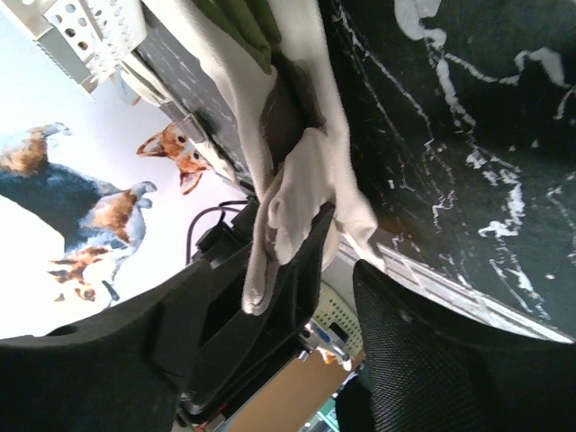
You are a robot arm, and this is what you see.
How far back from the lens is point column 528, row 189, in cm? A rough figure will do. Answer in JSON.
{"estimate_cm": 12}
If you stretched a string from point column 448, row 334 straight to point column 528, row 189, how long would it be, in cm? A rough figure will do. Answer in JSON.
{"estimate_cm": 8}
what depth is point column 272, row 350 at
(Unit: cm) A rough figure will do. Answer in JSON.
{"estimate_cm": 20}
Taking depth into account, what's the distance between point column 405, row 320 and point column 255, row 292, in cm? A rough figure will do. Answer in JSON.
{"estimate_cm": 6}
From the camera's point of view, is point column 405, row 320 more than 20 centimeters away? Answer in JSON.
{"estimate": false}
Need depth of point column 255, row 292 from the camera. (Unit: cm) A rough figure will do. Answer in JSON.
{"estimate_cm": 13}
